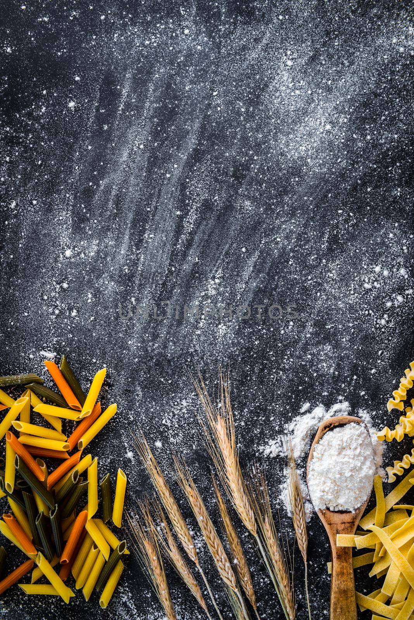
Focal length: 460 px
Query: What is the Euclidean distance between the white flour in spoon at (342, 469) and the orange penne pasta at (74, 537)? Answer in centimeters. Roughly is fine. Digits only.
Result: 21
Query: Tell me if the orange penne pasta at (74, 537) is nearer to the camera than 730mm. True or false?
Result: True.
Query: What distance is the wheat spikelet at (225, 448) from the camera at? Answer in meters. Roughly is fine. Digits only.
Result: 0.35
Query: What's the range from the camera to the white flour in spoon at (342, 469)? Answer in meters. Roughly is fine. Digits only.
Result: 0.34
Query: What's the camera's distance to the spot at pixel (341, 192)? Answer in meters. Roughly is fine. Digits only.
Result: 0.36
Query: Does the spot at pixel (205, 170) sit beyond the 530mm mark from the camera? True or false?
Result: False.
